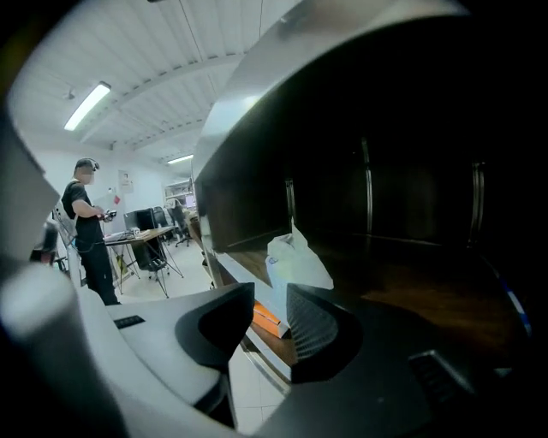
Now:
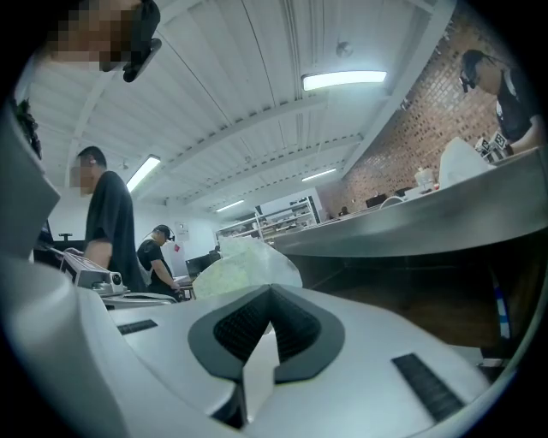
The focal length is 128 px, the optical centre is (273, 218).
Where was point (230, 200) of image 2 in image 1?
[185, 152]
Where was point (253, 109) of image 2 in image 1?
[232, 48]
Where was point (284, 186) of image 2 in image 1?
hidden
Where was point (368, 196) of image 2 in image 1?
hidden
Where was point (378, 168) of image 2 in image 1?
hidden
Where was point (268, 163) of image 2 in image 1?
hidden
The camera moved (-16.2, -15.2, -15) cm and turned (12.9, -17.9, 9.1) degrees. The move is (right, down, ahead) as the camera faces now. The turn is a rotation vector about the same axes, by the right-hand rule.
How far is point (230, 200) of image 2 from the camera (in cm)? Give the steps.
In image 1: (185, 152)
Lens distortion: too large to triangulate
Depth ≈ 394.0 cm
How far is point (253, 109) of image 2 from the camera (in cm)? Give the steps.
In image 1: (232, 48)
Lens distortion: too large to triangulate
Depth ≈ 147.5 cm
